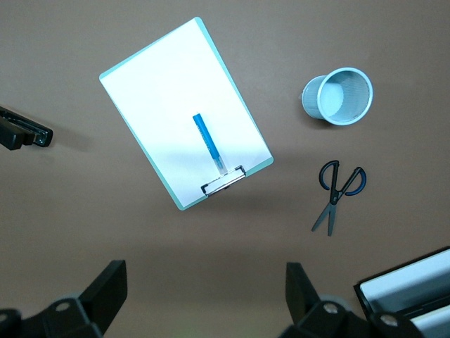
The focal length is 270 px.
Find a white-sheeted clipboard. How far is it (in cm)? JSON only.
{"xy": [157, 105], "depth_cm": 52.7}
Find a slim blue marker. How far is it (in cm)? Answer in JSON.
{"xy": [209, 143], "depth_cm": 53.1}
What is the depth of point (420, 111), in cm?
53.3
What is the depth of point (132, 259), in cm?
59.7
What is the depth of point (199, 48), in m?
0.51
